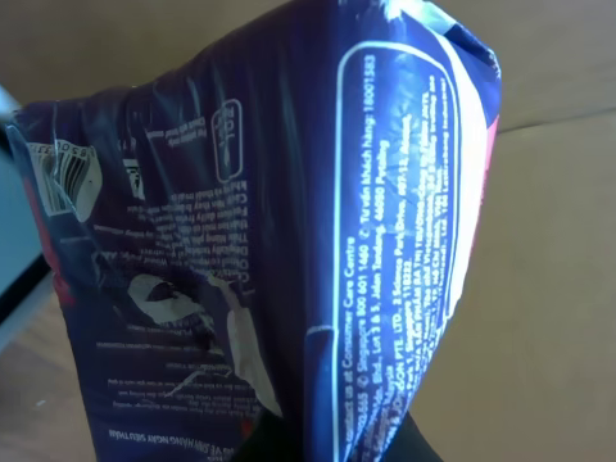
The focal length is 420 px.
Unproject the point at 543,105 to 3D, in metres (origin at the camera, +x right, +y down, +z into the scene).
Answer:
(0.107, -0.057, 0.182)

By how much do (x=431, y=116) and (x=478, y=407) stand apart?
0.398 m

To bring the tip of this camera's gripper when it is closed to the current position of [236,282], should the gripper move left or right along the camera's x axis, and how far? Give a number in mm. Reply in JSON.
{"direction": "left", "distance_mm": 19}

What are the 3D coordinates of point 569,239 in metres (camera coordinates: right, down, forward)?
(0.151, 0.005, 0.230)

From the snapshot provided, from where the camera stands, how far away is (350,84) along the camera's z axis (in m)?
0.060

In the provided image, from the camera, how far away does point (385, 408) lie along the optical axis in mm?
63

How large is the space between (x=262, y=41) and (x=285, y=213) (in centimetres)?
2.9

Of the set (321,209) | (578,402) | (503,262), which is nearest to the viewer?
(321,209)

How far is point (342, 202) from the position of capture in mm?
62

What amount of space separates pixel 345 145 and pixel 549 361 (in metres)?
0.333

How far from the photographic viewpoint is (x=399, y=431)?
0.062 metres

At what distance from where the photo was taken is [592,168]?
0.198 m

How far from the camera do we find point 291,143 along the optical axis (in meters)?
0.066

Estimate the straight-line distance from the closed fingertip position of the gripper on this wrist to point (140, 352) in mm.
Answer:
50

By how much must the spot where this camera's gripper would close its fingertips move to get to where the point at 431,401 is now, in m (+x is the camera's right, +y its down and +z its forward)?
(0.113, 0.128, 0.295)

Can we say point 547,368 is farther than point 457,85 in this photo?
Yes

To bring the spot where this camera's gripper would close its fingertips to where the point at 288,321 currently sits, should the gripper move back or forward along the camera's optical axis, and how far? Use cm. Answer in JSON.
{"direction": "back", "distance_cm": 2.6}

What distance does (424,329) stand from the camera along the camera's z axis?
6.6cm

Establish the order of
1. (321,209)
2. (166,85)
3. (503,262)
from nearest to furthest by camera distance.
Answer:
1. (321,209)
2. (166,85)
3. (503,262)

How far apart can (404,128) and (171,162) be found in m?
0.051

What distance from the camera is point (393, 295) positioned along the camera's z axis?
0.210ft

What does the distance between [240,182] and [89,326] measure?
0.066 meters

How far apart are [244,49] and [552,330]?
0.996ft

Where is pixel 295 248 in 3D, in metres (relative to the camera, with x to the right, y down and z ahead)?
(-0.002, 0.003, 0.067)

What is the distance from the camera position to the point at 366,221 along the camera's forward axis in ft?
0.205

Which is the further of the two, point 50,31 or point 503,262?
point 503,262

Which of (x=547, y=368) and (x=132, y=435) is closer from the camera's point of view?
(x=132, y=435)
